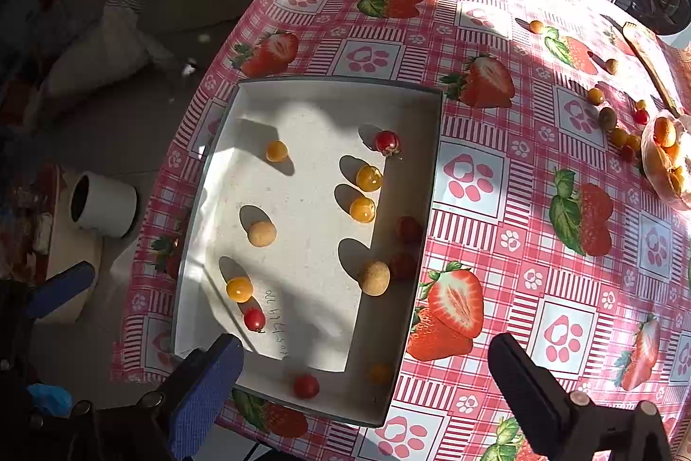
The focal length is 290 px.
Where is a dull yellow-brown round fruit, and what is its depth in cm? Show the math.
Location: (262, 231)
Endpoints: (247, 237), (276, 230)
Apparent size = √((276 − 247)² + (237 − 230)²) = 30 px
Real size ≈ 2.6 cm
Depth = focal length × real size ÷ apparent size = 290 × 2.6 ÷ 30 = 25.1 cm
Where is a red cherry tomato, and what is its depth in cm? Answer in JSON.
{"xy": [306, 386], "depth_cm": 22.8}
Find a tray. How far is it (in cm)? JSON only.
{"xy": [328, 330], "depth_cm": 24.5}
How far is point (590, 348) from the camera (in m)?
0.214
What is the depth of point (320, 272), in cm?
25.1
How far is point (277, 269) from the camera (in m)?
0.255
